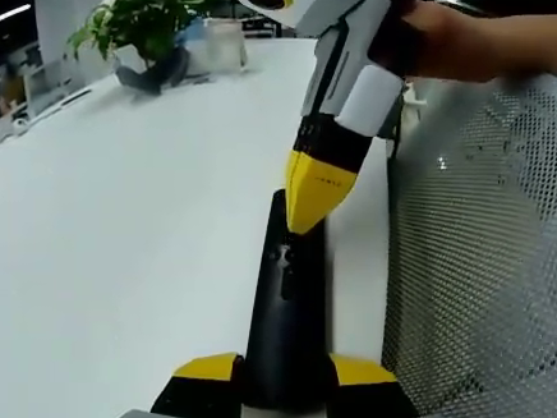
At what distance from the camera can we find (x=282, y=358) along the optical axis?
112mm

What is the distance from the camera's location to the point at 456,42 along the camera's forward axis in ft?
0.338

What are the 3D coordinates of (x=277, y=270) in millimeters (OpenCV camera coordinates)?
(0, 34, 148)

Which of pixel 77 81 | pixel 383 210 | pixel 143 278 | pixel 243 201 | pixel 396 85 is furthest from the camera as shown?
pixel 77 81

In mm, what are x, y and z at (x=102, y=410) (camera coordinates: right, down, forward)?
(-100, 111, 94)

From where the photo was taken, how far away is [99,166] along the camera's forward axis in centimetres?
28.7

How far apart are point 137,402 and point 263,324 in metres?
0.086

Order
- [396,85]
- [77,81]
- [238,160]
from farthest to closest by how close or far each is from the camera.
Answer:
[77,81], [238,160], [396,85]

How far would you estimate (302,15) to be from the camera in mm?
125

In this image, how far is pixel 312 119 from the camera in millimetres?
140

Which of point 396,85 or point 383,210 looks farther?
point 383,210

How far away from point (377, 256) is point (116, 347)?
177 millimetres

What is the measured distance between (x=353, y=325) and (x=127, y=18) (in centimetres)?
71.1

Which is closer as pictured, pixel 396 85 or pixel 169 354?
pixel 396 85

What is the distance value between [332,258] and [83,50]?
2.826 metres

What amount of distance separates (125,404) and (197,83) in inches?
22.82

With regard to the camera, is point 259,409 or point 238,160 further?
point 238,160

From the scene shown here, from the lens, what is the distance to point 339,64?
116 millimetres

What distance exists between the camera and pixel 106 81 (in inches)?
30.65

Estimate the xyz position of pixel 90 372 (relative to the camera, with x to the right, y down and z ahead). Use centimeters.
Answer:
(-11.5, 9.7, 11.1)

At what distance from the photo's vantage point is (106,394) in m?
0.103

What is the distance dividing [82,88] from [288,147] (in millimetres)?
1046

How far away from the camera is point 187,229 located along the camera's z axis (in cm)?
20.1
